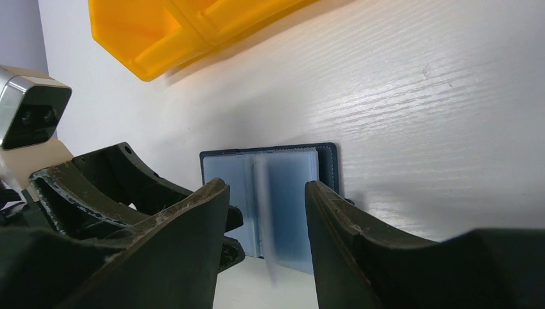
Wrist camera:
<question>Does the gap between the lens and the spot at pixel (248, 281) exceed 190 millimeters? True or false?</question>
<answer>True.</answer>
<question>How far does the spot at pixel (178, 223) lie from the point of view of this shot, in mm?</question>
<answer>85</answer>
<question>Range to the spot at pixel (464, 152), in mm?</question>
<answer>162</answer>
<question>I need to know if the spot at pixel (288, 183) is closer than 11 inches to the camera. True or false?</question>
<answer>True.</answer>
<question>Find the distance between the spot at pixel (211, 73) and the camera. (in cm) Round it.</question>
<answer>29</answer>
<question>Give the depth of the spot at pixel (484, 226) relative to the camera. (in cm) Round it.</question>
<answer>16</answer>
